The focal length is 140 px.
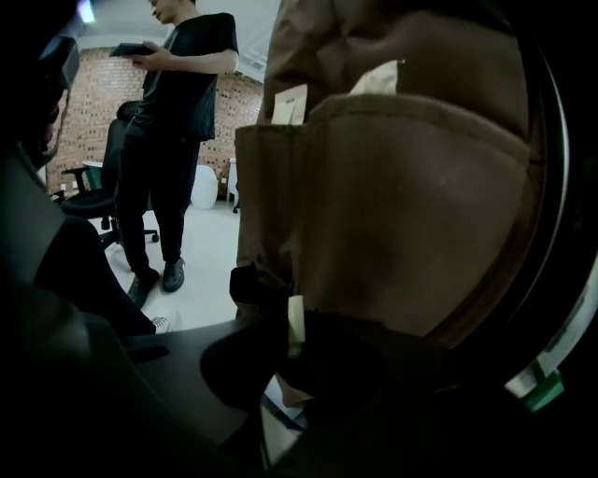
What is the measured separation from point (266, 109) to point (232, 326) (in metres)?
0.215

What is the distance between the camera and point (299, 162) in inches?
4.27

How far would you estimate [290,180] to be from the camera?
0.403ft

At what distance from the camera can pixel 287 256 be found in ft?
0.555

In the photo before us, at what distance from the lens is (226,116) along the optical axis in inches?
77.98

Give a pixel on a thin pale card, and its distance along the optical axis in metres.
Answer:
[294, 326], 0.094 metres

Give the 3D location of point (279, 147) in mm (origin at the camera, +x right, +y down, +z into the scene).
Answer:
(-16, -78, 107)

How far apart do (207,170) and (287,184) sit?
2595 millimetres

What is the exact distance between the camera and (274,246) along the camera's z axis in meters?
0.177

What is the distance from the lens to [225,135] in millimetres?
2180

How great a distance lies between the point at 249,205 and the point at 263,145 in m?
0.077

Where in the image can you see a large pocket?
(411,204)

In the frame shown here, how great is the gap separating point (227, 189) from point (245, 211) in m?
3.092

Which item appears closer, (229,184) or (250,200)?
(250,200)

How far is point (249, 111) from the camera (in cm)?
216.1

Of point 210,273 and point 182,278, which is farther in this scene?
point 210,273

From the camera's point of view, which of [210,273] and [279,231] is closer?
[279,231]

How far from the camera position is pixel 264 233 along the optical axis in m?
0.171

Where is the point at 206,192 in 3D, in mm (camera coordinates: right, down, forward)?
(-1533, -760, 2068)
